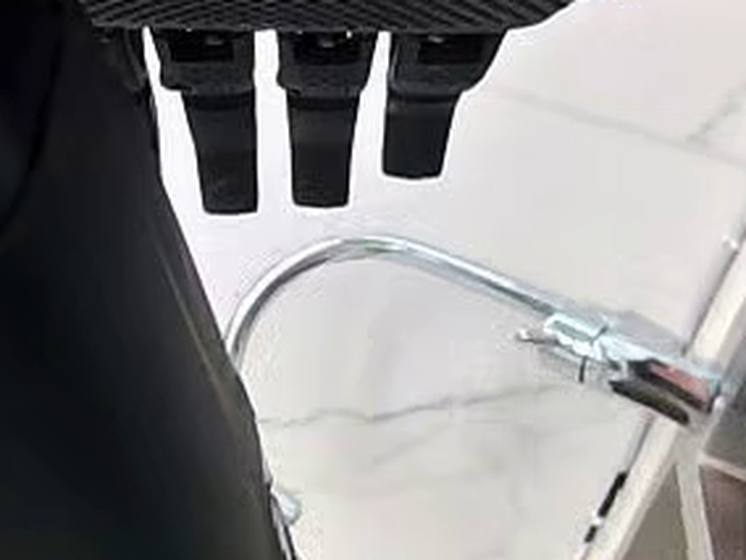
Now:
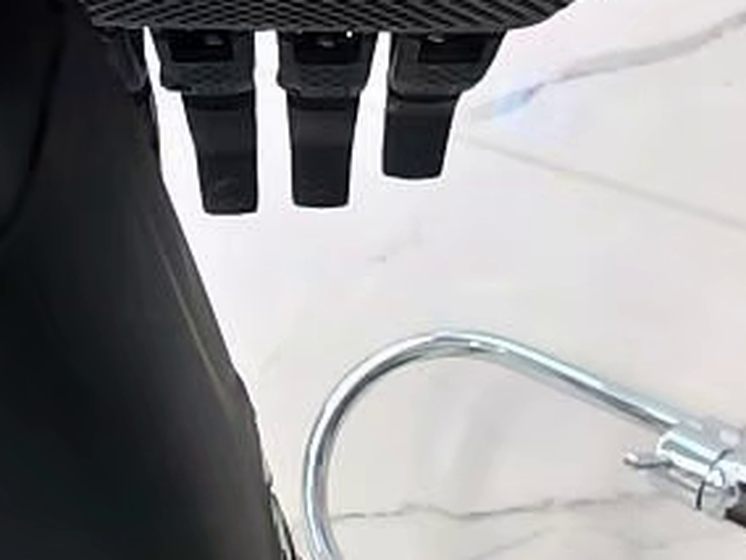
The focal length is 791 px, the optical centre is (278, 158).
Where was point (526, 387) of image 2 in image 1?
[431, 290]
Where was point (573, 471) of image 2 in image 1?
[473, 368]
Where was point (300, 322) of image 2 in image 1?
[215, 238]
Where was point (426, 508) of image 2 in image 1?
[337, 412]
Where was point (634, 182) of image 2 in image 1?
[531, 91]
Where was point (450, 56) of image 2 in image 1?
on the gripper
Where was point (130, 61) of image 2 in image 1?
on the gripper
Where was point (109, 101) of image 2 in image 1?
on the gripper
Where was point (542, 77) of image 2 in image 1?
out of view
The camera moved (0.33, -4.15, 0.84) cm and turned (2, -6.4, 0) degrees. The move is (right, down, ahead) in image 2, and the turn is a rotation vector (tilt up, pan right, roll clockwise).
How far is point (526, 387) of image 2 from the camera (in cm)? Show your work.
Match in image 1: (431, 290)
Lens distortion: small
With the camera's turn undone = (431, 290) rotated by (-2, 6.4, 0) degrees = (526, 323)
Parallax in y = 323 - 387 = -64 px
Pixels from centre = 323 - 158 = 165 px
Depth = (focal length × move down - pixels from centre × move ahead) / parallax = (791 × (-4.15) - 165 × 0.84) / (-64) = (-3282.65 - 138.6) / (-64) = -3421.25 / (-64) = 53.5 cm
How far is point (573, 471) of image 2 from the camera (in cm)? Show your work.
Match in image 1: (473, 368)
Lens distortion: small
With the camera's turn undone = (473, 368) rotated by (-2, 6.4, 0) degrees = (572, 406)
Parallax in y = 406 - 471 = -65 px
Pixels from centre = 406 - 158 = 248 px
Depth = (focal length × move down - pixels from centre × move ahead) / parallax = (791 × (-4.15) - 248 × 0.84) / (-65) = (-3282.65 - 208.32) / (-65) = -3490.97 / (-65) = 53.7 cm
